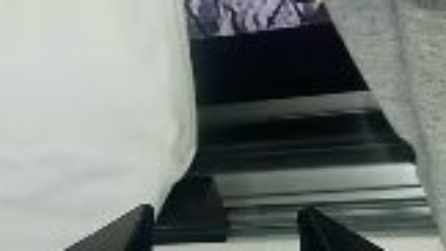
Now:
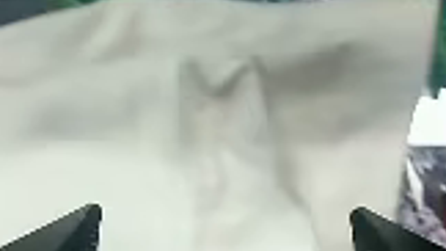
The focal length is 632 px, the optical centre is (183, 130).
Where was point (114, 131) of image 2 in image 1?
out of view
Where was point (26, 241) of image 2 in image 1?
on the gripper
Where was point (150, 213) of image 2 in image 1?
out of view
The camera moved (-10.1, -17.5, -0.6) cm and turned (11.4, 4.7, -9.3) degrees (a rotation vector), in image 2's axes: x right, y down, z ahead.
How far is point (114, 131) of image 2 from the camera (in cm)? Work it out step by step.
Match in image 1: out of view, so can't triangulate
Depth by eye ~ 32.3 cm
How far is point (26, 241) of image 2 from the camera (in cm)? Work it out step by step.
Match in image 1: it moves with the camera, so can't triangulate
Depth by eye ~ 13.8 cm
